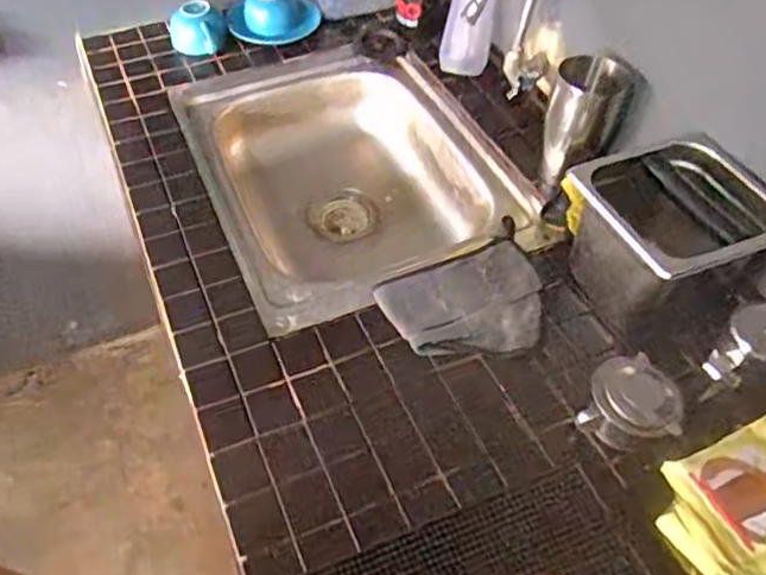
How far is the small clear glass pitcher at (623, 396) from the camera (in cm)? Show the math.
Edge pixels: (574, 418), (684, 418)
Physical span ≈ 10.6 cm
Span in pixels = 684 − 574 = 110 px
Focal length ≈ 700 px
Depth = focal length × physical span ÷ span in pixels = 700 × 10.6 ÷ 110 = 67.5 cm
